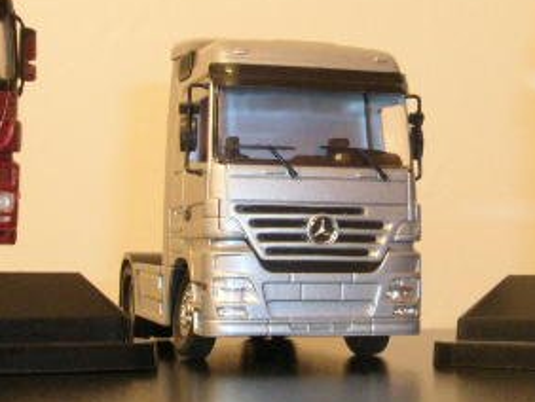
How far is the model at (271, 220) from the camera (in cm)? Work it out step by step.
Edge pixels: (203, 39), (203, 361)
Physical span ≈ 9.9 cm
Span in the image = 361 - 39 = 322 px
Focal length ≈ 1230 px
Distance from the camera = focal length * physical span / span in the image = 1230 * 9.9 / 322 = 37.8 cm
